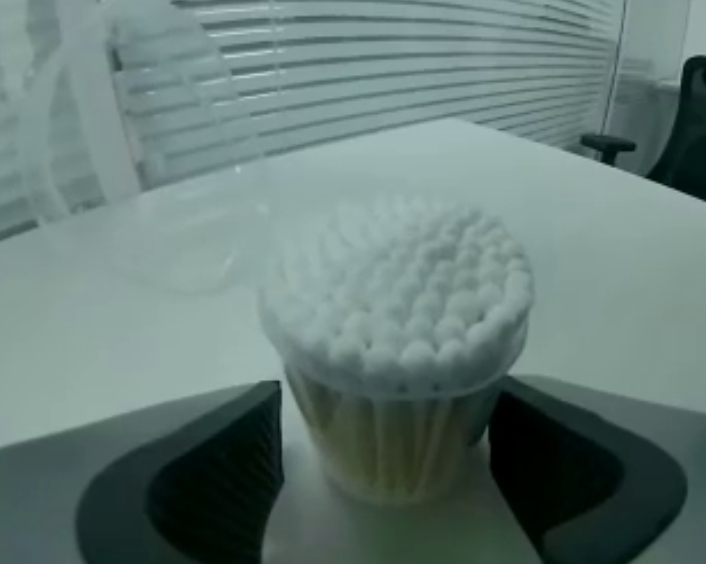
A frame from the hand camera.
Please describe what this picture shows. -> A clear tub packed with white-tipped cotton swabs stands on a white table between two dark gripper jaws, with window blinds and part of a black chair behind it.
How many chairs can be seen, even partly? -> Just one.
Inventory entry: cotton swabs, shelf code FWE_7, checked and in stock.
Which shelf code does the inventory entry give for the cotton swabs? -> FWE_7
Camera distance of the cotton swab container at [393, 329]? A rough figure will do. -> 6 cm.
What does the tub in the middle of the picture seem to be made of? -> It seems to be made of clear plastic.
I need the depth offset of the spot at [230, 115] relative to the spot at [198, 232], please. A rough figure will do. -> 7 cm.
